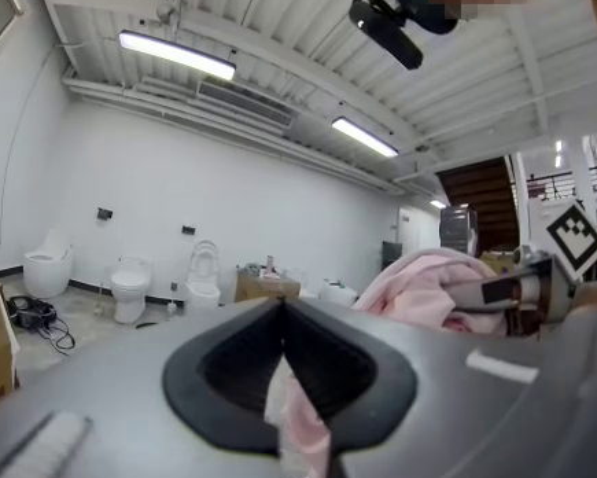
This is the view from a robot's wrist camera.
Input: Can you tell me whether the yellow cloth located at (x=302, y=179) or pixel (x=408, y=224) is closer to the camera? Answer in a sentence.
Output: I can't tell, because I don't see any yellow cloth.
